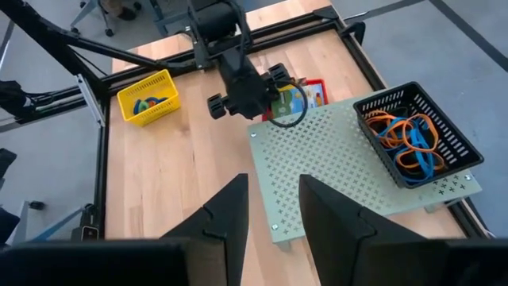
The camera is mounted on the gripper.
Query: How much reach is still needed along the approach axis to get level with the black basket seen at (x=408, y=98)? Round it.
Result: 13 in.
Query: Can you confirm the black basket seen at (x=408, y=98) lies to the right of the end effector? Yes or no?
Result: Yes.
